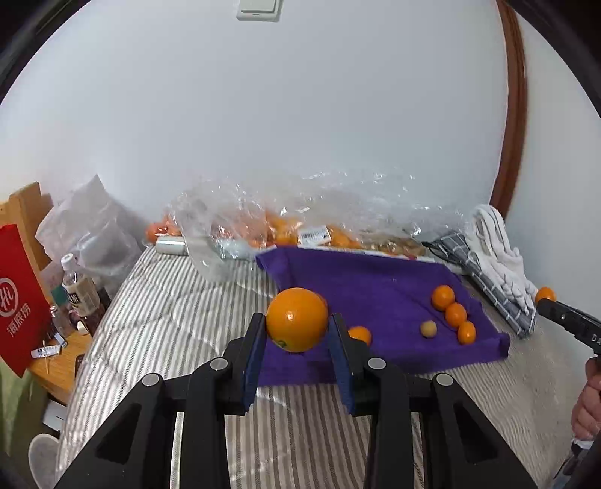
distance from camera to the purple cloth seen at [375, 278] ... 37.8 centimeters
measured depth of pixel [297, 151] ... 43.9 centimeters
depth to pixel [301, 340] ... 10.8 centimeters
proximity winner pixel [149, 260] vs pixel [136, 284] ... pixel [136, 284]
pixel [456, 369] camera range ... 23.2 centimeters
larger camera distance pixel [433, 246] or pixel [227, 429] ... pixel [433, 246]
pixel [149, 260] to the purple cloth seen at [375, 278] dist ... 39.1 centimeters
